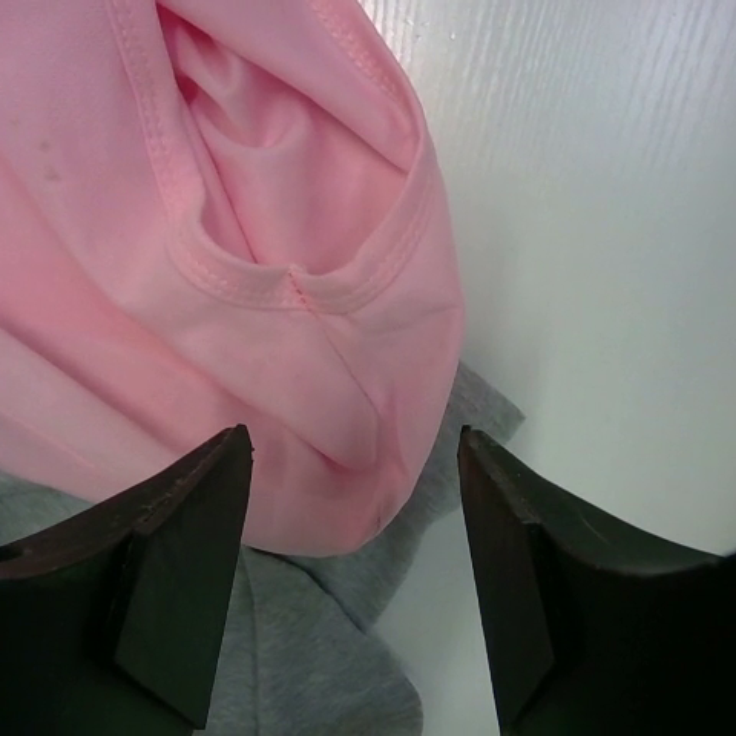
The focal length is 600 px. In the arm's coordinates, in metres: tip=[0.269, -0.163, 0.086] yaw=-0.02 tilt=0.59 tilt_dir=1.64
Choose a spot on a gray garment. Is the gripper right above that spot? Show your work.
Gray garment: pixel (304, 667)
Spot straight below the gripper: (368, 381)
Gap right in the image ≈ -0.032 m
Gap up in the image ≈ -0.141 m
Image right, in the arm's axes = (cos(yaw), sin(yaw)) = (cos(-0.02), sin(-0.02)) = (1.000, -0.020)
Image up, in the arm's axes = (-sin(yaw), cos(yaw)) = (0.020, 1.000)
Move = gap right · image right + gap up · image up = -0.032 · (1.000, -0.020) + (-0.141) · (0.020, 1.000) = (-0.035, -0.140) m
Goal = tip + move = (0.269, -0.163) + (-0.035, -0.140) = (0.234, -0.303) m
Length of the move = √((-0.035)² + (-0.140)²) = 0.144 m
Lined up (within 0.02 m)? 0.144 ≥ 0.02, so no
